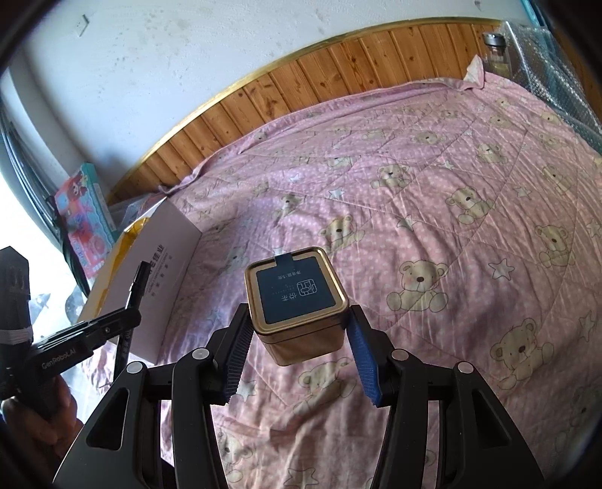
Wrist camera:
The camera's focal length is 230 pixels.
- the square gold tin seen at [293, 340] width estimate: 5 cm
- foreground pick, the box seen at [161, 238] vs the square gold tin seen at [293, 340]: the square gold tin
